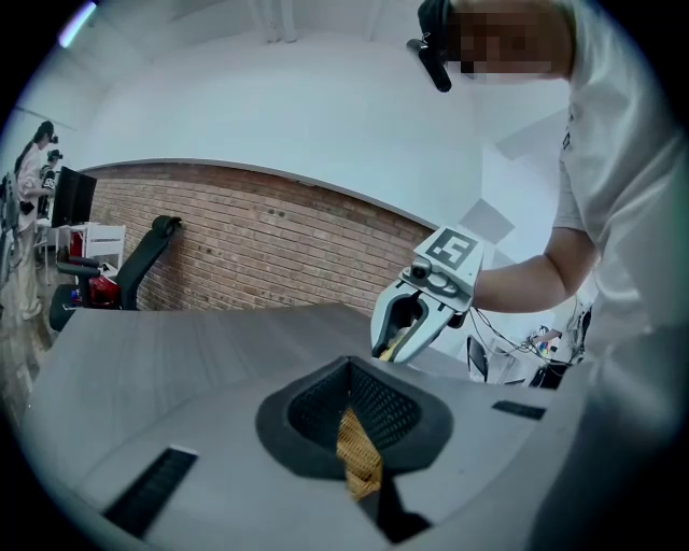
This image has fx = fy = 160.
The surface at (258, 286) appears at a camera distance of 99 centimetres.
The surface at (467, 219) is at a depth of 82 centimetres.
In camera coordinates, the surface at (353, 272) has a depth of 104 centimetres.
